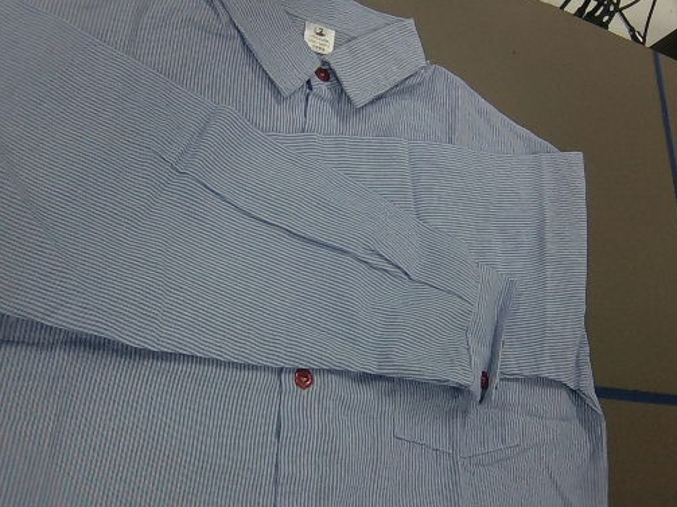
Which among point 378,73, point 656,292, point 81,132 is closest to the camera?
point 81,132

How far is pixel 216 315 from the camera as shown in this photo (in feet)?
1.282

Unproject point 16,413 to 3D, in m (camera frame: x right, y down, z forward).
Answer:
(-0.172, 0.085, 0.325)

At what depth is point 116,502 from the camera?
1.095 ft

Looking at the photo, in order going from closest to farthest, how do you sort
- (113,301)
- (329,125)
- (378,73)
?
(113,301) → (329,125) → (378,73)

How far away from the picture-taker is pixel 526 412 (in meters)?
0.488

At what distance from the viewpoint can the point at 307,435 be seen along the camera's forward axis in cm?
39.6

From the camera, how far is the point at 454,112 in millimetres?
554

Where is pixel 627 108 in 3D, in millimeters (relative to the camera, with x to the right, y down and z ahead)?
(308, -154, 684)

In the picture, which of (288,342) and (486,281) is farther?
(486,281)

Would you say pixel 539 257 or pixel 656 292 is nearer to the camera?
pixel 539 257

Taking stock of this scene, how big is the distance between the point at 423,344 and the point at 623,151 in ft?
1.167

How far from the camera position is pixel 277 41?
18.97 inches

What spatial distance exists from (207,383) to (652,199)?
1.656ft

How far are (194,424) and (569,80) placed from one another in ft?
1.673

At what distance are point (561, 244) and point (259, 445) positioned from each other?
0.323m

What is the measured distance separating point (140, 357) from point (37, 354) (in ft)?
0.185

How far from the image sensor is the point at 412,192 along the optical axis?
500mm

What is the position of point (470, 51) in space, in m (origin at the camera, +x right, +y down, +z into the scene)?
(0.122, -0.187, 0.592)

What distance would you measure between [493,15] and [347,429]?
43.4cm

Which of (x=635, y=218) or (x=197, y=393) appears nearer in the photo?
(x=197, y=393)

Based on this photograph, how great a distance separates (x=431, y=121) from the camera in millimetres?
537

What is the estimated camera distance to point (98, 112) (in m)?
0.400
